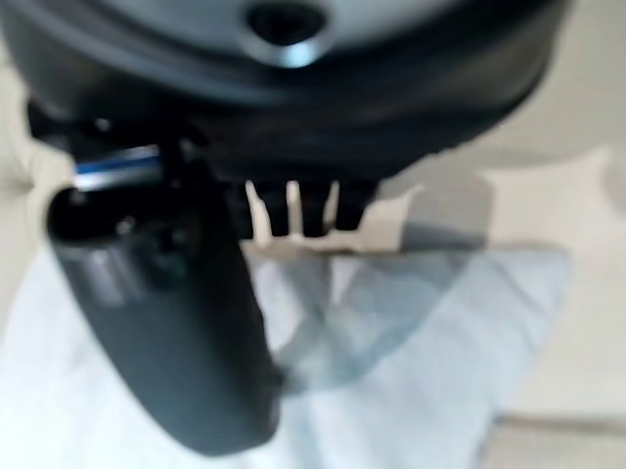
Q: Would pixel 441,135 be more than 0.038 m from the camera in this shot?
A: yep
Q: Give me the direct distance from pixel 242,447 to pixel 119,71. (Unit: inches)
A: About 3.6 in apart.
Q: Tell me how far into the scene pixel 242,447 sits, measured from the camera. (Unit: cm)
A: 8.1 cm or so.
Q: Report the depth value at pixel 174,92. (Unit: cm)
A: 4.7 cm, roughly.
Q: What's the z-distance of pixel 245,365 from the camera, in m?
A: Somewhere near 0.071 m.
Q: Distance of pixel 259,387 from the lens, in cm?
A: I'd estimate 7.6 cm.
